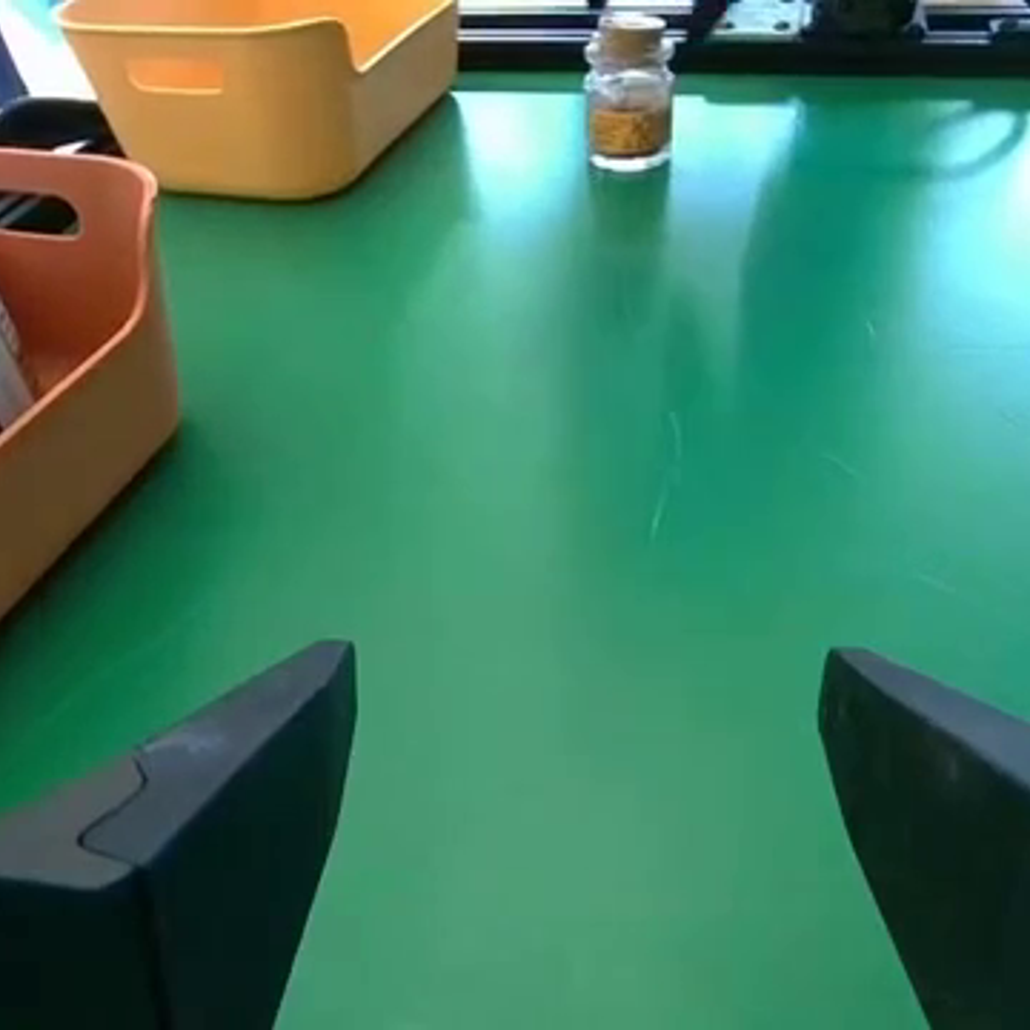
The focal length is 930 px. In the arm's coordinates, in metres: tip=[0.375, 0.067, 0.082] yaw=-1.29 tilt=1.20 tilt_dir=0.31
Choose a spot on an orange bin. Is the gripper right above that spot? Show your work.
Orange bin: at (15, 516)
Spot straight below the gripper: (602, 999)
Offset right in the picture: about -0.139 m
Offset up in the picture: about 0.109 m
Picture right, in the arm's axes = (cos(yaw), sin(yaw)) = (cos(-1.29), sin(-1.29)) = (0.277, -0.961)
Picture up, in the arm's axes = (-sin(yaw), cos(yaw)) = (0.961, 0.277)
Move = offset right * picture right + offset up * picture up = -0.139 * (0.277, -0.961) + 0.109 * (0.961, 0.277) = (0.066, 0.164) m
Target = tip + move = (0.375, 0.067) + (0.066, 0.164) = (0.441, 0.231) m
Distance to move = sqrt(0.066^2 + 0.164^2) = 0.177 m
Lined up (within 0.02 m)? 0.177 >= 0.02, so no
